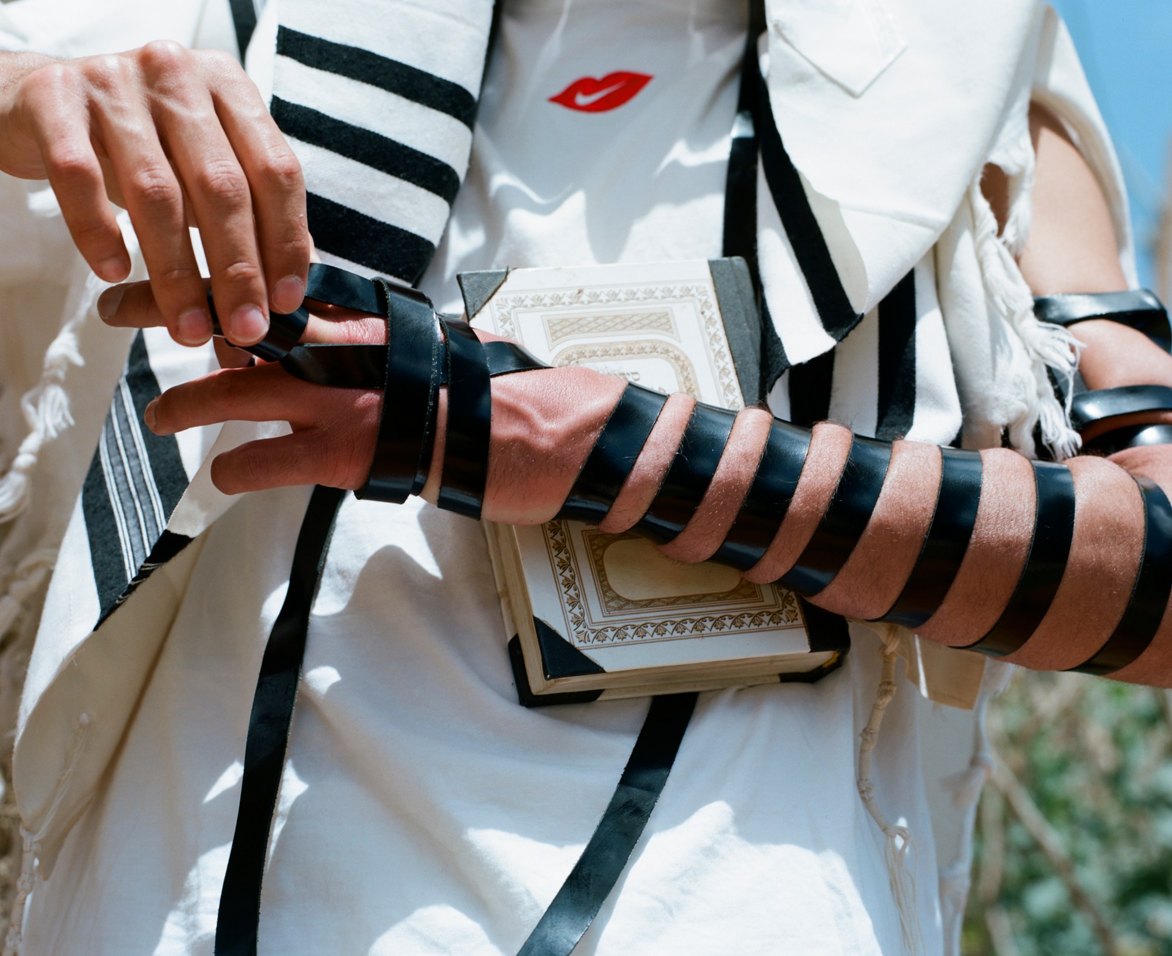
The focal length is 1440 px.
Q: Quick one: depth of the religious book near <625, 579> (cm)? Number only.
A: 61.5
